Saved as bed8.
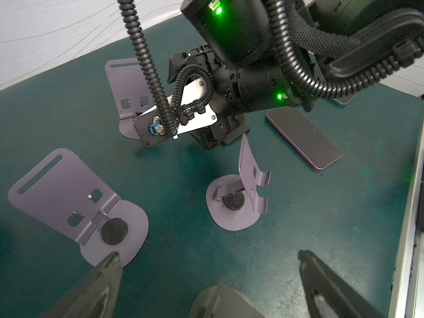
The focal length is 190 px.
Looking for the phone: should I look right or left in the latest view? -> right
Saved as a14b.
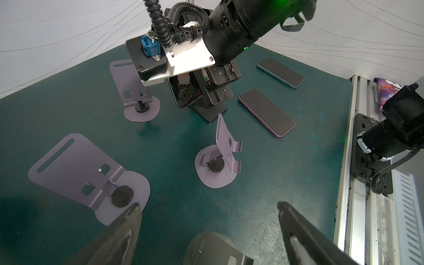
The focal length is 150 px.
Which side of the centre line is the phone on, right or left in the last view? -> right
